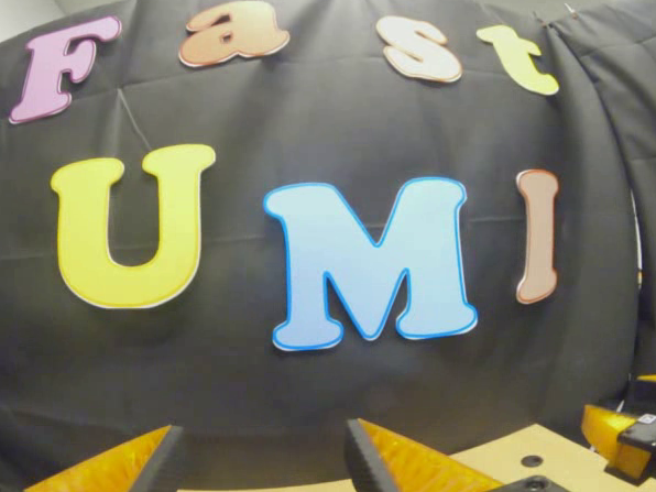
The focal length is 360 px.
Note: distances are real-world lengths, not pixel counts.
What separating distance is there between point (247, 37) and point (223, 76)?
0.513ft

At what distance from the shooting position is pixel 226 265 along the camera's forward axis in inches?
24.41

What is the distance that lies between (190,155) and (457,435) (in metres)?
0.903

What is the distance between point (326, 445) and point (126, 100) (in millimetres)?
972

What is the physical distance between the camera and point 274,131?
672 millimetres

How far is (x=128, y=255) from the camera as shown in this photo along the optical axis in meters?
0.619

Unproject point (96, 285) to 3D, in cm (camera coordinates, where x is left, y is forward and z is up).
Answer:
(45.6, 58.3, -8.6)

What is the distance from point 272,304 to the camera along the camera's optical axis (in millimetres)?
623

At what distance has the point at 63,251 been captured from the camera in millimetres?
577

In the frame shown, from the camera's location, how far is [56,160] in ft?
1.998

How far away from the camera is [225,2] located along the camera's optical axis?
72.7cm

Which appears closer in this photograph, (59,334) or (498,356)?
(59,334)

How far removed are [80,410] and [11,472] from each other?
0.441m

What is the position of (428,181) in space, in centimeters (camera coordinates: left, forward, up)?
(-20.5, 67.7, 14.7)

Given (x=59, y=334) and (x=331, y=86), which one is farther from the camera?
(x=331, y=86)

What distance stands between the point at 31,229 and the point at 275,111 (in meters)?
0.615

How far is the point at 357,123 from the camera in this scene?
2.247 ft

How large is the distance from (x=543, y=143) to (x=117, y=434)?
1.250 metres

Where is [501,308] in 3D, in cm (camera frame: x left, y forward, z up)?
(-38.1, 68.7, -14.4)

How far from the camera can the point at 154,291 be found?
602mm
